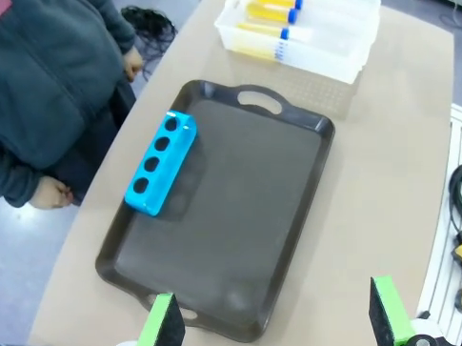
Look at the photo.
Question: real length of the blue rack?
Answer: Judging from the image, the blue rack is about 6.8 inches long.

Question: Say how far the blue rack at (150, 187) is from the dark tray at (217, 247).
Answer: The Euclidean distance from the blue rack at (150, 187) to the dark tray at (217, 247) measures 5.5 inches.

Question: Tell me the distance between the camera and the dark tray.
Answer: The dark tray lies at roughly 21.2 inches from the camera.

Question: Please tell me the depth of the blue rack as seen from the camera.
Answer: In this image, the depth of the blue rack is roughly 20.3 inches.

